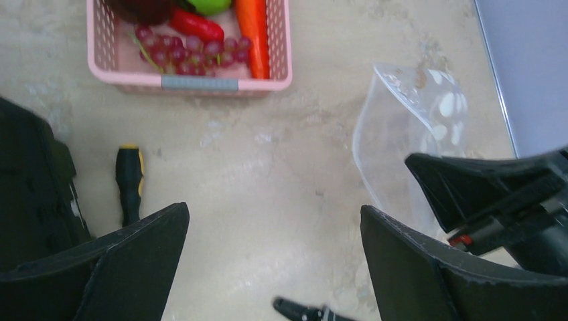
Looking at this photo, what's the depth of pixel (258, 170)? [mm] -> 407 millimetres
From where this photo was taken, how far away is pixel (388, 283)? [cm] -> 10.6 centimetres
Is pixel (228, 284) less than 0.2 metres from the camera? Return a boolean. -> False
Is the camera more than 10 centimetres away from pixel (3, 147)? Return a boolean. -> True
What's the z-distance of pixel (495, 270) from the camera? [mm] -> 68 millimetres
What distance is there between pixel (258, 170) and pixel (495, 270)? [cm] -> 35.1 centimetres
